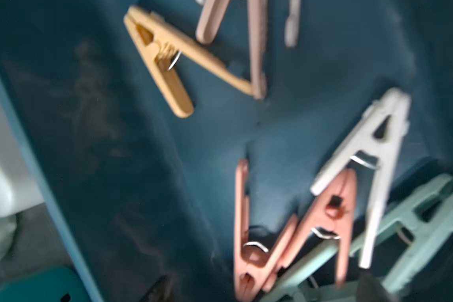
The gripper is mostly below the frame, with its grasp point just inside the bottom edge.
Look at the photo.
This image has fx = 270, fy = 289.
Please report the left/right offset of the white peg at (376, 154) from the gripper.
right by 5.0 centimetres
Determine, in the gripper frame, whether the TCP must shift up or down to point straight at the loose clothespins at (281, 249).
down
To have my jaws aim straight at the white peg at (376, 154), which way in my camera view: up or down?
up
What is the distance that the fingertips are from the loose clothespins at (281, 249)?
4.7 centimetres
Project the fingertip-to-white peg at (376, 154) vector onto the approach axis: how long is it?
3.9 centimetres
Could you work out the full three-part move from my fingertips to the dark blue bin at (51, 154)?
left by 8.4 centimetres, then up by 3.5 centimetres, then forward by 3.0 centimetres
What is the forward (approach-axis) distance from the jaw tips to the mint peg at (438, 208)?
3.1 centimetres
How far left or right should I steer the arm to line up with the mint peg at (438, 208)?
right by 7.8 centimetres
